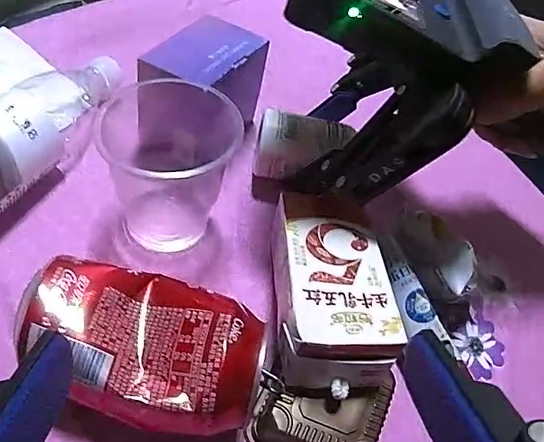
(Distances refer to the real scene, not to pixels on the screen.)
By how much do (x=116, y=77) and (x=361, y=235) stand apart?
0.706ft

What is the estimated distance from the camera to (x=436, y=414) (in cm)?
10.0

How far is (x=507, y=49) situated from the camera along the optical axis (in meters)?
0.182

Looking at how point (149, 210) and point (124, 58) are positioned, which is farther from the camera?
point (124, 58)

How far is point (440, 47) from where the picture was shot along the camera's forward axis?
0.190 meters

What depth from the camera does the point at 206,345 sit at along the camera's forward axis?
18.9cm

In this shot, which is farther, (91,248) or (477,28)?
(91,248)

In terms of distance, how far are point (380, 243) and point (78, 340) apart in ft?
0.571

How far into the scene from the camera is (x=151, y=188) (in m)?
0.221

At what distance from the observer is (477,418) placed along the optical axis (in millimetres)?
85

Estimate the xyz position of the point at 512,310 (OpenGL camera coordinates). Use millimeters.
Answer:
(169, -62, -296)

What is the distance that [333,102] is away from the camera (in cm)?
31.8

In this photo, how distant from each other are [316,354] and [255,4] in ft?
1.256

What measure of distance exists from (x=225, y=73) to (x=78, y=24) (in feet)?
0.668

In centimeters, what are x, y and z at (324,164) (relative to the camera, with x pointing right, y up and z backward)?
(3.0, 3.2, -27.0)

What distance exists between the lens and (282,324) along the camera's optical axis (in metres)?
0.219

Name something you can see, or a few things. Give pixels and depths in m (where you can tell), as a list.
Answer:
- clear plastic cup [164,170]
- water bottle [11,144]
- crushed red can [142,351]: 0.186 m
- milk carton [337,287]: 0.224 m
- purple box [204,67]: 0.272 m

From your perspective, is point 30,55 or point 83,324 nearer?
point 83,324
